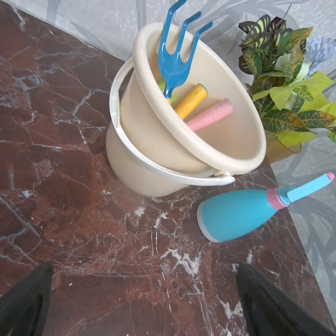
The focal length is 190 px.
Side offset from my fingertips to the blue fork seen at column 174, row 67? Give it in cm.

I need to move sideways to line up with the blue fork seen at column 174, row 67, and the move is 4.7 centimetres to the right.

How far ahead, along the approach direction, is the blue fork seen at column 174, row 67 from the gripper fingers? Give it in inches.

The approach depth from the fingertips to the blue fork seen at column 174, row 67 is about 9.7 inches.

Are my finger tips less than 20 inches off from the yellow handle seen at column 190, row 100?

Yes.

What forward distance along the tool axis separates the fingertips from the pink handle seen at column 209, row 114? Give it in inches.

To be level with the pink handle seen at column 209, row 114, the gripper must still advance 10.0 inches.

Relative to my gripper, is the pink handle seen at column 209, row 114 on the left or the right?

In this image, the pink handle seen at column 209, row 114 sits on the gripper's right.

